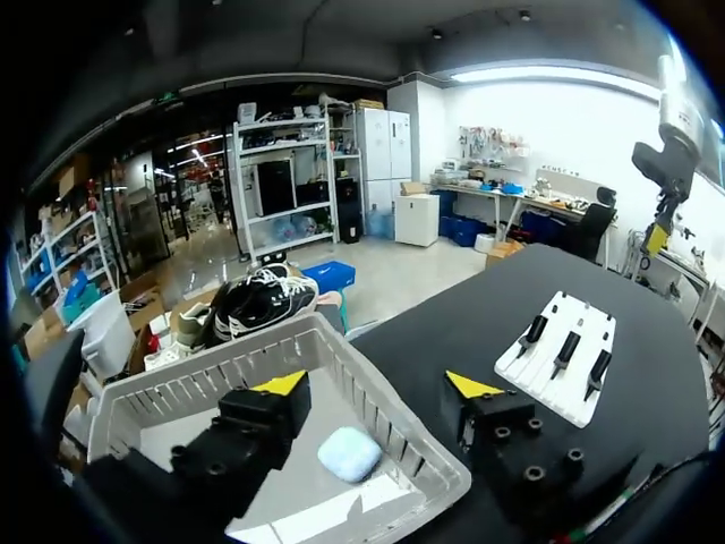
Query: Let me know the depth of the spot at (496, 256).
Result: 210.6 centimeters
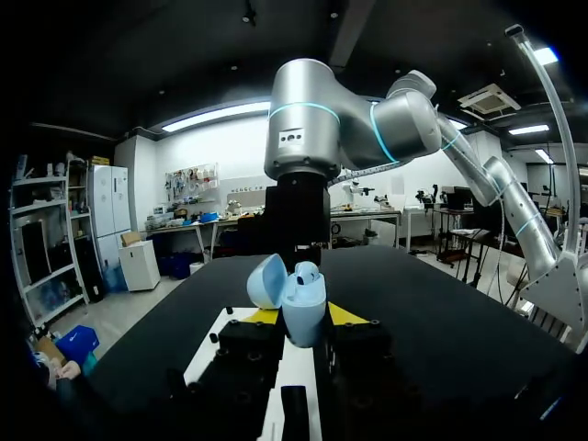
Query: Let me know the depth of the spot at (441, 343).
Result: 18.7 centimeters
